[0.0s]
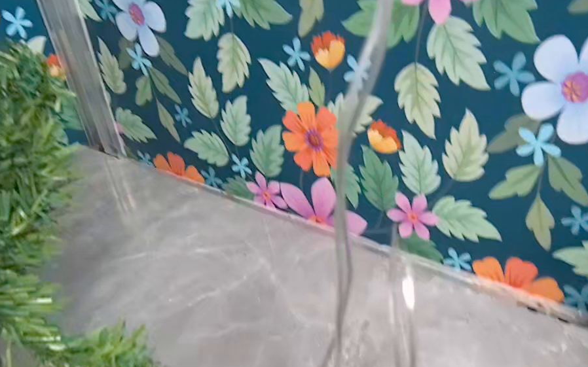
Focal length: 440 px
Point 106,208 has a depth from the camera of 564 mm.
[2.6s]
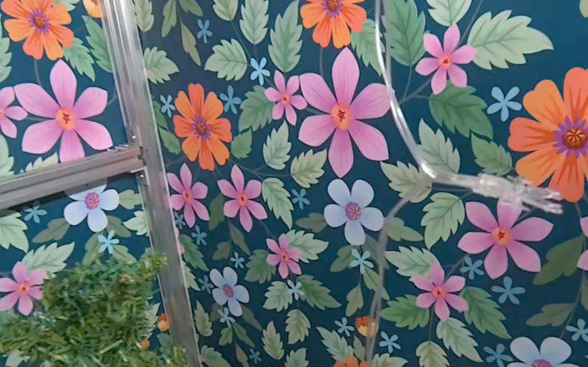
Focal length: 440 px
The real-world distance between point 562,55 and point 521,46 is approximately 38 mm.
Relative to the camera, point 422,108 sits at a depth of 484 mm.
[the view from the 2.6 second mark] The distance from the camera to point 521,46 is 414 mm.
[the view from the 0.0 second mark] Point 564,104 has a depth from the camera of 363 mm.
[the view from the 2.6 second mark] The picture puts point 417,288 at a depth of 551 mm.
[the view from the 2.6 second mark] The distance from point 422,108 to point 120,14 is 458 mm.
